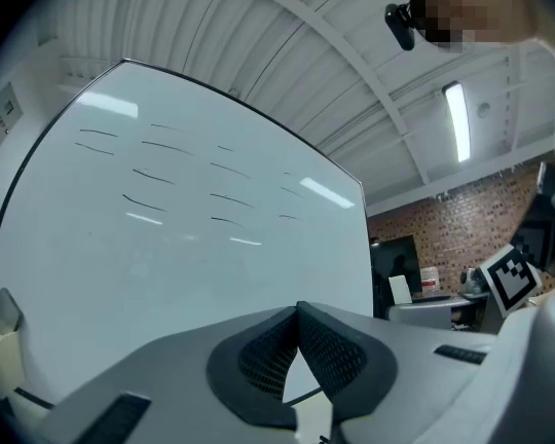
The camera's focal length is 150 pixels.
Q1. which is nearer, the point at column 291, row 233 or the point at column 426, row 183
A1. the point at column 291, row 233

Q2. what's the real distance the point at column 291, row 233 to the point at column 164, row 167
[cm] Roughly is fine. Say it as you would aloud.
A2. thirty-four centimetres

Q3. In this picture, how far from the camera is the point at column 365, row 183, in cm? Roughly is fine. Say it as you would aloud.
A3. two hundred thirty-five centimetres

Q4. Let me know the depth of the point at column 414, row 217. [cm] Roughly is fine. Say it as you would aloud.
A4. one hundred ninety-five centimetres

